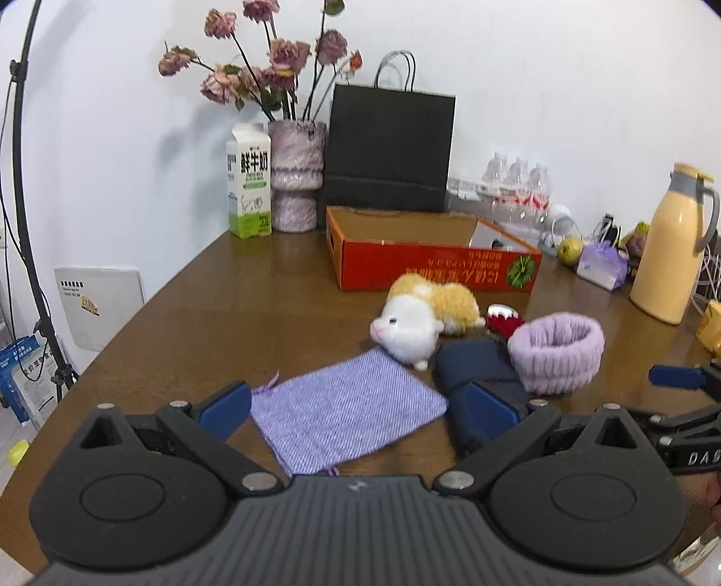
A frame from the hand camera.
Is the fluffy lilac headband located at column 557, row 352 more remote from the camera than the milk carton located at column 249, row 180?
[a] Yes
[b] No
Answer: b
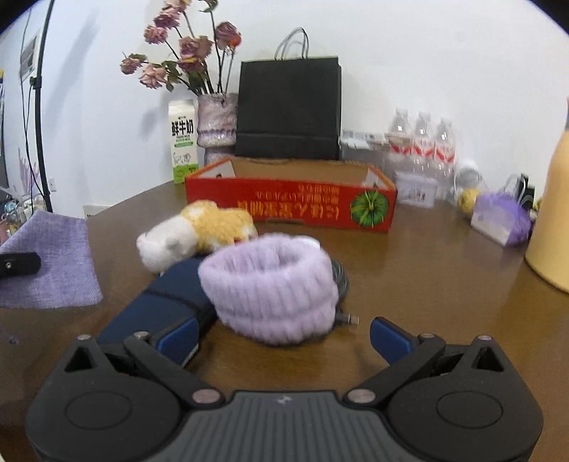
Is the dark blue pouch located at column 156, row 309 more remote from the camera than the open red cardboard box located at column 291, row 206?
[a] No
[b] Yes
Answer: a
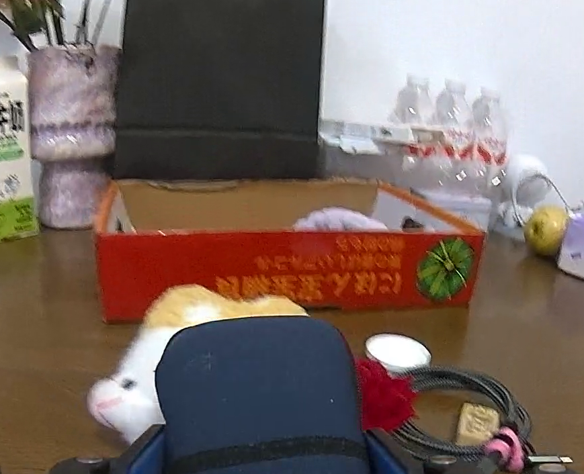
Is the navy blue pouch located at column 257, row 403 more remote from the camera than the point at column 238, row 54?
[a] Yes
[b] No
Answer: b
